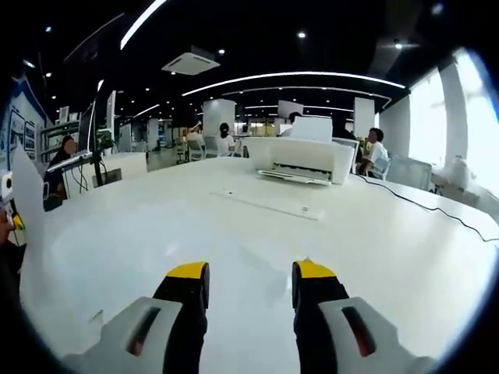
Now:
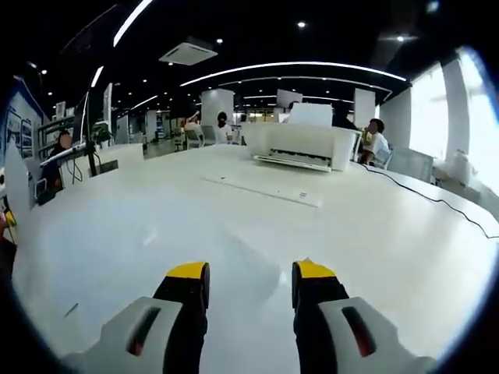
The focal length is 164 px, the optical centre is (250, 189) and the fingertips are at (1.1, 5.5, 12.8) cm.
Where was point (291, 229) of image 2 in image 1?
[294, 241]
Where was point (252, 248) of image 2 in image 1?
[257, 259]
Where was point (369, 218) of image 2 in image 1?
[366, 230]
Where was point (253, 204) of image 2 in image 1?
[258, 218]
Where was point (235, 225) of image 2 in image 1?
[242, 238]
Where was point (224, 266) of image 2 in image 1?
[229, 275]
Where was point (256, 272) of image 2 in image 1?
[260, 281]
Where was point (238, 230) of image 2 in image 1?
[244, 242]
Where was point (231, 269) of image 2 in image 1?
[236, 278]
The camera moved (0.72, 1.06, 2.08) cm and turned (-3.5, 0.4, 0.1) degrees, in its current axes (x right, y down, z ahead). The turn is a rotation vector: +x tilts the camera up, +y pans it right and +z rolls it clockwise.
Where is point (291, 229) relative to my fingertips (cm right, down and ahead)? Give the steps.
Same point in image 1: (294, 241)
Lens distortion: small
Corrected for the turn = (294, 241) rotated by (3.5, -0.4, -0.1) degrees = (292, 230)
Disparity in x = 292 - 291 = 1 px, too small to triangulate
Estimated depth ≈ 21.0 cm
Right of the camera ≈ 5.6 cm
Down from the camera ≈ 5.3 cm
Offset = (right, down, depth) - fingertips = (5.6, 5.3, 21.0) - (1.1, 5.5, 12.8) = (4.5, -0.2, 8.2) cm
Between the fingers? no
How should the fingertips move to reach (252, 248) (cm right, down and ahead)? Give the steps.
Same point in image 1: (257, 259)
Lens distortion: small
Corrected for the turn = (257, 259) rotated by (3.5, -0.4, -0.1) degrees = (256, 247)
Disparity in x = 256 - 252 = 4 px, too small to triangulate
Estimated depth ≈ 17.5 cm
Right of the camera ≈ 0.2 cm
Down from the camera ≈ 6.6 cm
Offset = (right, down, depth) - fingertips = (0.2, 6.6, 17.5) - (1.1, 5.5, 12.8) = (-0.9, 1.1, 4.7) cm
Between the fingers? no
